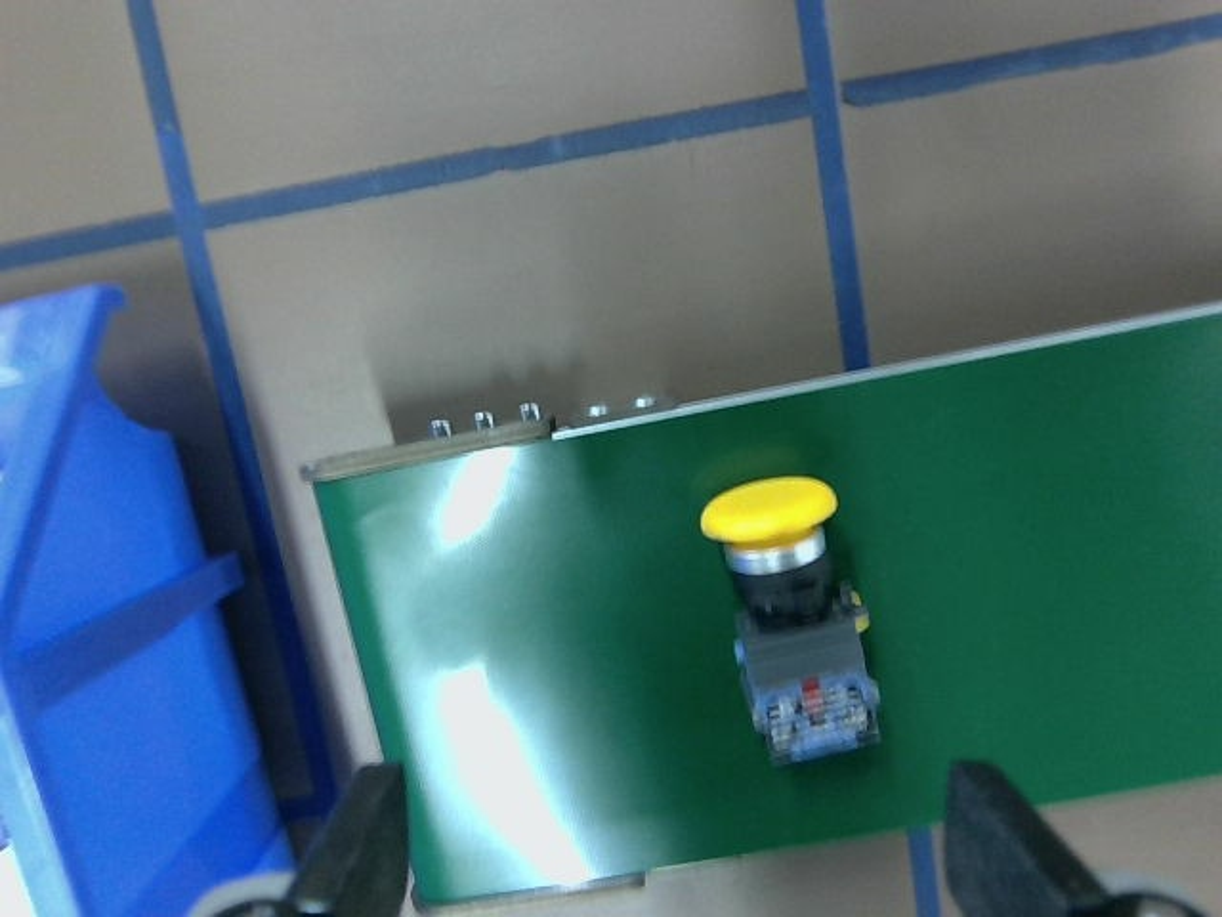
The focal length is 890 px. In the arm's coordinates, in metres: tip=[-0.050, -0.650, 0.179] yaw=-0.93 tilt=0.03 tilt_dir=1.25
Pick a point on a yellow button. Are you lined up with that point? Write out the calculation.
Yellow button: at (774, 511)
Spot straight below the gripper: (664, 608)
Offset right in the image: about 0.033 m
Offset up in the image: about 0.033 m
Image right, in the arm's axes = (cos(yaw), sin(yaw)) = (cos(-0.93), sin(-0.93)) = (0.598, -0.802)
Image up, in the arm's axes = (-sin(yaw), cos(yaw)) = (0.802, 0.598)
Move = offset right * image right + offset up * image up = 0.033 * (0.598, -0.802) + 0.033 * (0.802, 0.598) = (0.046, -0.007) m
Goal = tip + move = (-0.050, -0.650) + (0.046, -0.007) = (-0.004, -0.657) m
Length of the move = sqrt(0.046^2 + (-0.007)^2) = 0.047 m
Lined up (within 0.02 m)? 0.047 >= 0.02, so no
